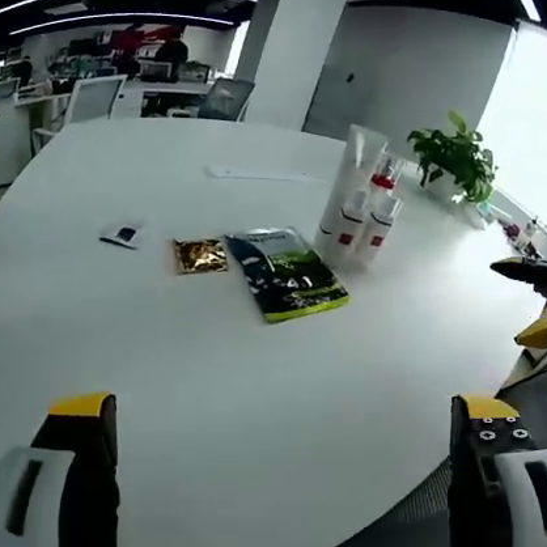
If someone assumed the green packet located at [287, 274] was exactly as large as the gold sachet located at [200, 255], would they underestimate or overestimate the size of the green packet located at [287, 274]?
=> Underestimate
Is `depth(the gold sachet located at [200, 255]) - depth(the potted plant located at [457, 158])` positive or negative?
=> Negative
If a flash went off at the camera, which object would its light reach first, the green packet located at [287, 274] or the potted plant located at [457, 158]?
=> The green packet
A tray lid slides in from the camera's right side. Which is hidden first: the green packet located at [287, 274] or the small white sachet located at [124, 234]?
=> The green packet
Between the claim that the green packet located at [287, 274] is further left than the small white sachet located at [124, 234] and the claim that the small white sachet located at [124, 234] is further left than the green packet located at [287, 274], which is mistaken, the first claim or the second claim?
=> The first claim
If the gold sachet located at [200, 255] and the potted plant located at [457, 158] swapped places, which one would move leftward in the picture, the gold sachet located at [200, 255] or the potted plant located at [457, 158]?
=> The potted plant
